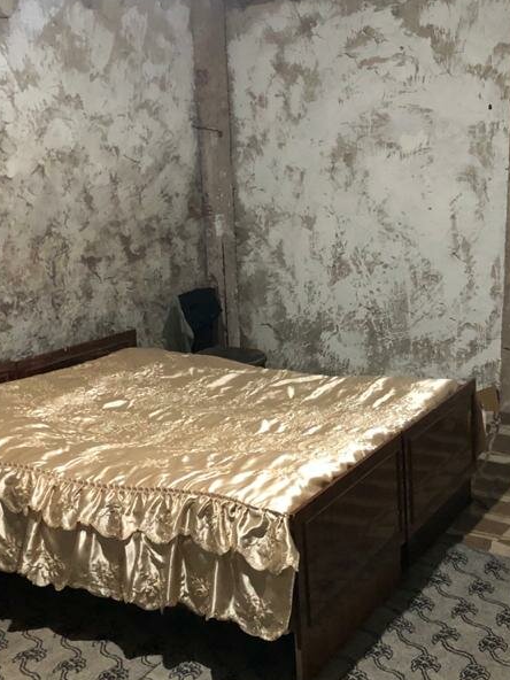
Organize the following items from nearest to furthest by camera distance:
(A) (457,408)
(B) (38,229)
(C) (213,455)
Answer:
(C) (213,455), (A) (457,408), (B) (38,229)

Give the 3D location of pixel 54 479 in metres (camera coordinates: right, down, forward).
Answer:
(-0.70, 0.49, 3.00)

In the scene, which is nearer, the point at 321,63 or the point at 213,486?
the point at 213,486

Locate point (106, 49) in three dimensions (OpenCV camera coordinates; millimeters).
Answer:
(-824, -1619, 4783)

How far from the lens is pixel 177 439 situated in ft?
11.0

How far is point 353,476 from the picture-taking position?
111 inches

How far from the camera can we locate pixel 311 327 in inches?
217

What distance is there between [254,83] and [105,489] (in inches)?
133

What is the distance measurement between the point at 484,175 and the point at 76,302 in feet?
7.91

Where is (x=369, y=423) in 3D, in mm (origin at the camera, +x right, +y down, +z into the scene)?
(458, 334, 3312)

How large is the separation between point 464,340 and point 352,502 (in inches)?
95.3

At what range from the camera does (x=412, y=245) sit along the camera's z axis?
16.5ft

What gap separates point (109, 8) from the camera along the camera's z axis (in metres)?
4.78

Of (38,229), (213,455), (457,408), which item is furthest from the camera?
(38,229)

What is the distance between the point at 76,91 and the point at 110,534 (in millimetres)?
2719

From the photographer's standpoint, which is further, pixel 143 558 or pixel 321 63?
pixel 321 63

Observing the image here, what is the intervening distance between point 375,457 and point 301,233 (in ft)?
8.83

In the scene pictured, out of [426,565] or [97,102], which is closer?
[426,565]

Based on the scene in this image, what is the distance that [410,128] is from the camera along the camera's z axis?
491 centimetres

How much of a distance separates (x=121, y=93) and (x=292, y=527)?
3.24m

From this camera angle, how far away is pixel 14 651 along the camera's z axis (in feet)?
9.63

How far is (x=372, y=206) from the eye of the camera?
202 inches

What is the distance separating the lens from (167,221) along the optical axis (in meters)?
5.33
